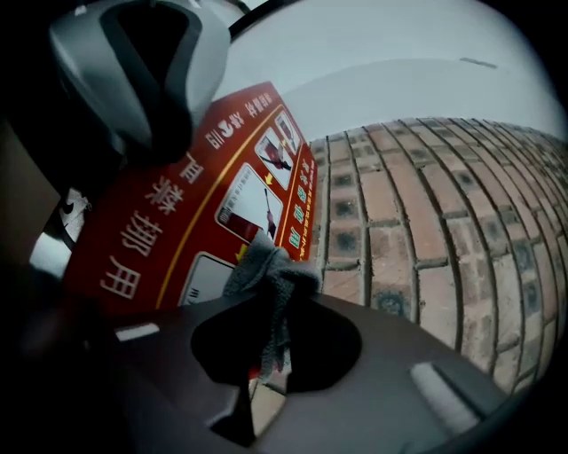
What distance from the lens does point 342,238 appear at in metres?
0.19

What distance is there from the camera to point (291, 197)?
165mm

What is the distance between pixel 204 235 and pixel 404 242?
216 mm

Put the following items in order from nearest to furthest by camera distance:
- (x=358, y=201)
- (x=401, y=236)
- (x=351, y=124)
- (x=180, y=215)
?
1. (x=180, y=215)
2. (x=401, y=236)
3. (x=358, y=201)
4. (x=351, y=124)

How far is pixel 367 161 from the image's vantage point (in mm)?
243

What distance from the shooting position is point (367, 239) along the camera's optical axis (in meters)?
0.17

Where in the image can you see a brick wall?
(417, 221)

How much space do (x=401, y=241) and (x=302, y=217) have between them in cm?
13.9

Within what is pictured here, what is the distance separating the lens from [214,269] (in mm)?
73

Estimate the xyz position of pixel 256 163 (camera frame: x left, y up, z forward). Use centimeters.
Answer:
(2.3, 5.6, 11.9)

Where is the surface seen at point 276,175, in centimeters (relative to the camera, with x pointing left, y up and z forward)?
(0.6, 5.4, 14.5)

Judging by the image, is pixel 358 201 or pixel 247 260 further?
pixel 358 201

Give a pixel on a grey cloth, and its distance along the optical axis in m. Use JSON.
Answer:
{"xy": [272, 270], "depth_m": 0.103}

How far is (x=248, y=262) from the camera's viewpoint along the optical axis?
0.11m

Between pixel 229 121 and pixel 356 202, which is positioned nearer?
pixel 229 121

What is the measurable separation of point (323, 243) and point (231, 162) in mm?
168

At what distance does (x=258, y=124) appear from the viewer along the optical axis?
0.13m

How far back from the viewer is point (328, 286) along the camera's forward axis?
161 mm
